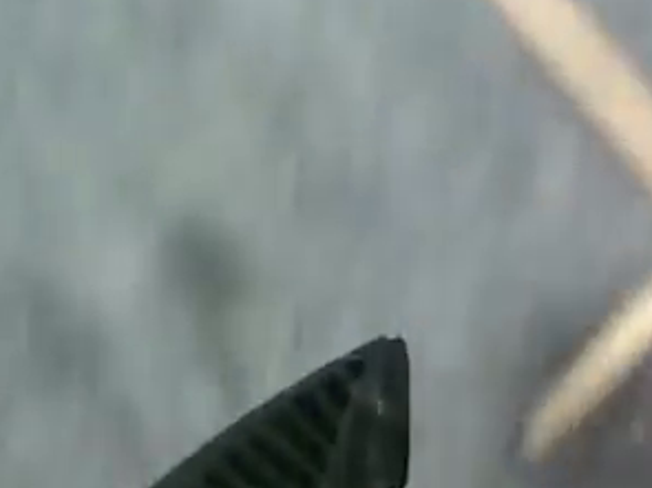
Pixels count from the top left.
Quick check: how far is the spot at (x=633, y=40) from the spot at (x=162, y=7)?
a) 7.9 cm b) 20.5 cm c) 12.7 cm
a)
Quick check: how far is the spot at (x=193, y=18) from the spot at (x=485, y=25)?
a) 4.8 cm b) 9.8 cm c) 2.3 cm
a)
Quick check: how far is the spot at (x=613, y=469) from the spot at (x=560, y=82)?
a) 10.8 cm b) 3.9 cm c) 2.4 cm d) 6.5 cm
d)
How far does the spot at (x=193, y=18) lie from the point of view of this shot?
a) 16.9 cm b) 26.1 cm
a)
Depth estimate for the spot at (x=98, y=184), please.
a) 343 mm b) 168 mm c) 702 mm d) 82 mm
b)
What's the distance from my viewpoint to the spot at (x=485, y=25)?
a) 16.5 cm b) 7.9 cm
a)
